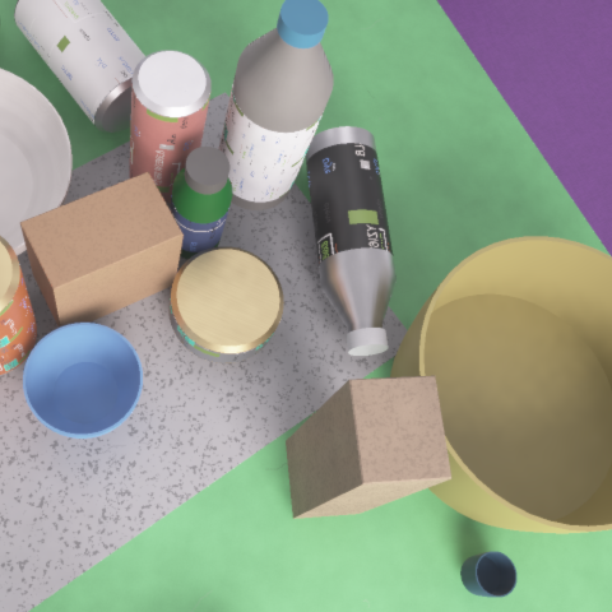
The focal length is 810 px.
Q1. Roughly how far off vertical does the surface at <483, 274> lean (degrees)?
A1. 6

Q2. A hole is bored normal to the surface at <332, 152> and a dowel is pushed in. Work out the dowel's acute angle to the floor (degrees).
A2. 58

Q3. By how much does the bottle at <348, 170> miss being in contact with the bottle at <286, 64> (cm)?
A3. 0.5

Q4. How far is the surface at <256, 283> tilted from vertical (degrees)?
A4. 90

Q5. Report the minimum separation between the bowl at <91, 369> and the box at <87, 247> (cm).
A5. 0.9

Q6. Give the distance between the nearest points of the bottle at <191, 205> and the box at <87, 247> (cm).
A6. 1.2

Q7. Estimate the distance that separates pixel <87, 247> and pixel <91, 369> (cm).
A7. 10.6

